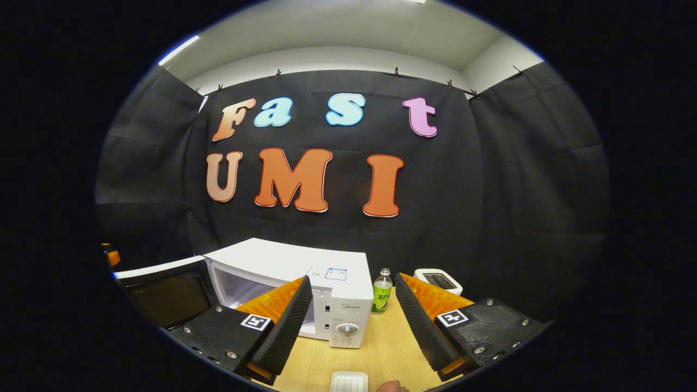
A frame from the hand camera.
[request] What's the camera's distance to point (359, 91), in cm? Format: JSON
[reply] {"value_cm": 80.0}
[request] How far away from the viewer does point (439, 198) sit, in cm? Format: JSON
[reply] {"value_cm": 78.3}
[request] How far does point (474, 176) lie from the point of view of this shot, in cm? Format: JSON
[reply] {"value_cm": 77.9}
[request] Please tell me the depth of point (277, 170) as seen from the camera. Answer in cm. Format: JSON
[reply] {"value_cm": 77.2}
[request] What's the extra depth of point (360, 172) beyond point (328, 301), in cm? Format: JSON
[reply] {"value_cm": 49.9}
[request] How far is point (247, 93) from me, looking through this camera, in cm? Format: JSON
[reply] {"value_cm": 79.6}
